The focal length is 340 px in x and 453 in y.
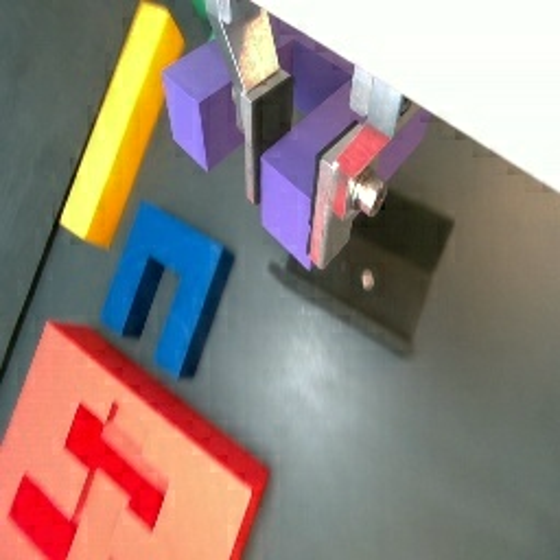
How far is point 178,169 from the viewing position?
371mm

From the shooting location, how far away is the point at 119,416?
30.3 cm

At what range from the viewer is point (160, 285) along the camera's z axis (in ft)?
1.178

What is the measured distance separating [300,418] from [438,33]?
0.275m

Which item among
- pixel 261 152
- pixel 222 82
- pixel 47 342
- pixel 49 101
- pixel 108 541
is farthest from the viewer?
pixel 49 101

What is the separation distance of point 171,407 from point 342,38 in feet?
0.930

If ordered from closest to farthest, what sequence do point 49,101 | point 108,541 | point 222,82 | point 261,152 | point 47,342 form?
1. point 261,152
2. point 222,82
3. point 108,541
4. point 47,342
5. point 49,101

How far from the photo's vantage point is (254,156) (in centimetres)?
14.8

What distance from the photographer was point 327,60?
18.5cm

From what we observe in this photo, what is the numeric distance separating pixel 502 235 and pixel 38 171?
1.540 ft

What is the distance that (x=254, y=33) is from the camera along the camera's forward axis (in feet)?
0.419

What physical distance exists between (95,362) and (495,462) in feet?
1.115

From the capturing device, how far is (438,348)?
285mm

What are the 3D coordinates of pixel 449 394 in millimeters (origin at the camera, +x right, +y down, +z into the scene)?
(144, 69, 279)

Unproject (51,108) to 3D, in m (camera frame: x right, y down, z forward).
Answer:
(-0.247, -0.146, 0.378)

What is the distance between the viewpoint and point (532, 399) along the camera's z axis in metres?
0.264

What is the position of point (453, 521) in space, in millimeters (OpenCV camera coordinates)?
(142, 142, 267)

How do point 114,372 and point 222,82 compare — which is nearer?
point 222,82

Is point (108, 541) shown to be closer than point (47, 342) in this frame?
Yes

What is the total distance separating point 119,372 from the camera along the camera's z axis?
0.311 metres

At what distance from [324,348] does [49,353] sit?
25.7 cm

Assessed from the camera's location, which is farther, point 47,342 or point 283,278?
point 47,342

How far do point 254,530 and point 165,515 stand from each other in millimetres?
82
